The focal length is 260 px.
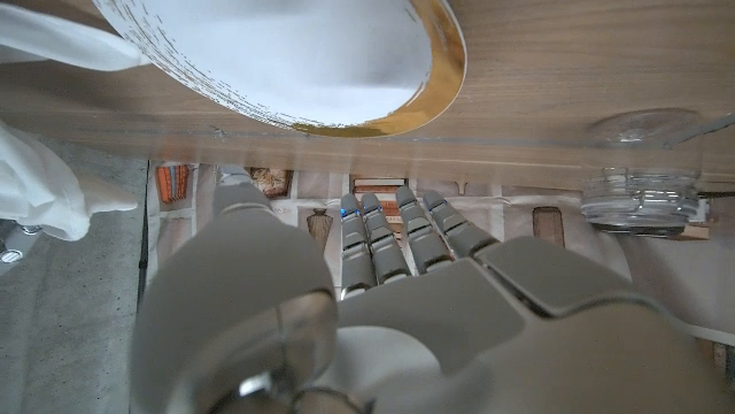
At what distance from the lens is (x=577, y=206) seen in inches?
20.66

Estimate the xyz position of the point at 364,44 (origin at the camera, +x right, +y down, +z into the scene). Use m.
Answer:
(0.002, -0.110, 0.181)

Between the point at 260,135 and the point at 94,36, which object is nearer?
the point at 94,36

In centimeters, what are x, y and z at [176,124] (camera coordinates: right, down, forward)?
(-31.0, -13.6, 42.6)

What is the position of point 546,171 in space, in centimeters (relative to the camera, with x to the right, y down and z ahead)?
(31.4, -6.6, 43.7)

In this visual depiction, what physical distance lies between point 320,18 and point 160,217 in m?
0.972

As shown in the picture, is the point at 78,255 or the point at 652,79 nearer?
the point at 652,79

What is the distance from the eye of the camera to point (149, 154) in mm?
745

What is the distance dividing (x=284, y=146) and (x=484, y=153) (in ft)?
1.149

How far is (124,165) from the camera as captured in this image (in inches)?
33.32

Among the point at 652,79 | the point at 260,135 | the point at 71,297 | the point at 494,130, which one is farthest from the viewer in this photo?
the point at 71,297

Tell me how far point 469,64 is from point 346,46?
9.4 cm

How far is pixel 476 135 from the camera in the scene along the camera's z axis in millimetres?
325

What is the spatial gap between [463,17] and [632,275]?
2.002ft

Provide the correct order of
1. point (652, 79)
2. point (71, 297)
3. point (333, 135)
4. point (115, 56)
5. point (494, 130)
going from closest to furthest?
point (652, 79) → point (115, 56) → point (494, 130) → point (333, 135) → point (71, 297)

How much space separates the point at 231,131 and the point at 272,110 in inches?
6.84

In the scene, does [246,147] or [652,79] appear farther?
[246,147]

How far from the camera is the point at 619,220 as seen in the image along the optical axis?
0.808 feet

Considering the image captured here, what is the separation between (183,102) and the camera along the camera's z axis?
334 millimetres

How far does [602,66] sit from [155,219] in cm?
112.0

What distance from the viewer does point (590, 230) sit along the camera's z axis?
51.4 centimetres

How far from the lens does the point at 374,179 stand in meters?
0.642

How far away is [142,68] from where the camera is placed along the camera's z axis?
259mm
